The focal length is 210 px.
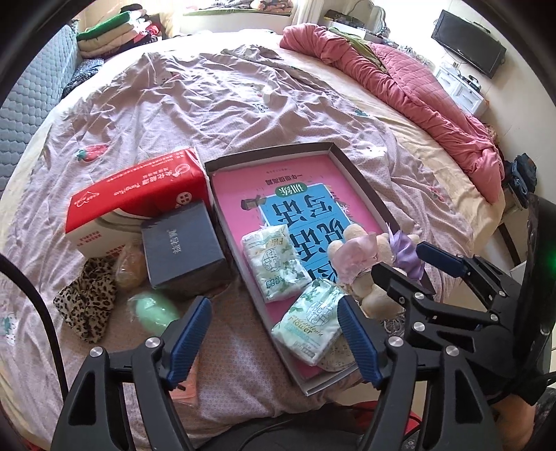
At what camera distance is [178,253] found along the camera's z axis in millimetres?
178

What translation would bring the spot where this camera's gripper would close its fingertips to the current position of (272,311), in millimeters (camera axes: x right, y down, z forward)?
(-3, 36, 83)

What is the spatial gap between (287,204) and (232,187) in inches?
3.09

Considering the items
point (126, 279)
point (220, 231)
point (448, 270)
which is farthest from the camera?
point (220, 231)

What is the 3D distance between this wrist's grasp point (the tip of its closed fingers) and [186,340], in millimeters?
64

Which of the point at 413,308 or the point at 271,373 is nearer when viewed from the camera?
the point at 413,308

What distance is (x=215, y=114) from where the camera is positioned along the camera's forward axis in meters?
0.379

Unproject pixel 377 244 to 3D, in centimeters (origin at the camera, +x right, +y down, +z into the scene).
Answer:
(10.2, 0.1, 19.8)

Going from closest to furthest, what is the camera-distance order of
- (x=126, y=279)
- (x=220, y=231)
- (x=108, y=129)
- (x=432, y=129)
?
(x=126, y=279) < (x=220, y=231) < (x=108, y=129) < (x=432, y=129)

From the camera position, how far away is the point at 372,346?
73 millimetres

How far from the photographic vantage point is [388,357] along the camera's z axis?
2.70 inches

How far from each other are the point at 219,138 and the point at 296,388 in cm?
39.0

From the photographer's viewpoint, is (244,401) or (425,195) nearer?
(244,401)

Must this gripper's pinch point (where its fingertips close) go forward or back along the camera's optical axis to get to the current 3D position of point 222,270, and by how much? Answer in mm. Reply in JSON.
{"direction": "forward", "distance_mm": 69}

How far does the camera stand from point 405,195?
1.107 feet

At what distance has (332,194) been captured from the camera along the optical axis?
12.21 inches

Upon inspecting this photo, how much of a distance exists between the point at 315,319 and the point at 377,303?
0.061 metres

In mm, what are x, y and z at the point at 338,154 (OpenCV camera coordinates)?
(106, -150, 328)

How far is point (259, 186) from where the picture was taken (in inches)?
11.39

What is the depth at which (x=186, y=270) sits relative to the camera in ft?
0.565

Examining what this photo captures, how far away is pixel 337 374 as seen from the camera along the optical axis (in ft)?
0.591

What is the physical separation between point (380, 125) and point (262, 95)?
1.004ft

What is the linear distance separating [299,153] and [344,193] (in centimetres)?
9.8

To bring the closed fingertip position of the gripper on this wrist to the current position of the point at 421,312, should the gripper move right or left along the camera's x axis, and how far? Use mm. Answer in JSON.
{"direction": "right", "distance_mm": 88}

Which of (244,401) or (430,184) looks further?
(430,184)

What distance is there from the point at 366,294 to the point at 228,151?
0.278m

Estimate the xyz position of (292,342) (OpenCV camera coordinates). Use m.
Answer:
(0.015, 0.089, 0.175)
